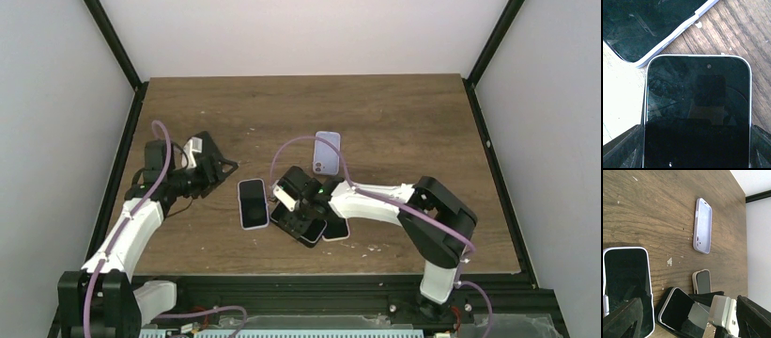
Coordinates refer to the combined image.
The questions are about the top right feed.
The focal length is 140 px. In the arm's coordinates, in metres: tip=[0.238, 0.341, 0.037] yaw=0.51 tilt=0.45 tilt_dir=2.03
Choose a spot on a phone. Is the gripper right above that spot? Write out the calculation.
Phone: pixel (696, 105)
Going straight down, the gripper lands at: (696, 133)
Error right in the image ≈ 0.000 m
Error up in the image ≈ 0.021 m
Image right, in the arm's axes = (cos(yaw), sin(yaw)) = (cos(0.51), sin(0.51)) = (0.873, 0.488)
Image up, in the arm's axes = (-sin(yaw), cos(yaw)) = (-0.488, 0.873)
Move = error right × image right + error up × image up = 0.000 × (0.873, 0.488) + 0.021 × (-0.488, 0.873) = (-0.010, 0.018) m
Target = tip + move = (0.238, 0.341) + (-0.010, 0.018) = (0.228, 0.359) m
Distance to move = √((-0.010)² + 0.018²) = 0.021 m
Lined up (within 0.02 m)? 0.021 ≥ 0.02, so no
